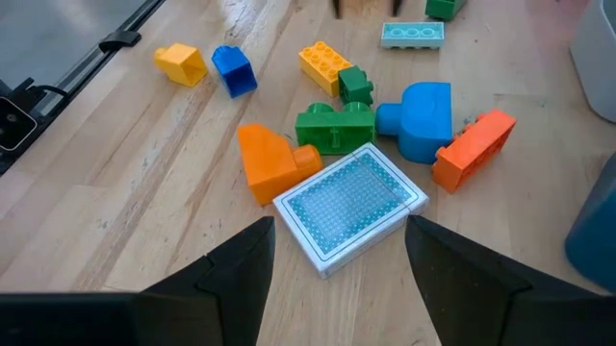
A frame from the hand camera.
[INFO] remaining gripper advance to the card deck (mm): 102
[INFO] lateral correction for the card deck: right
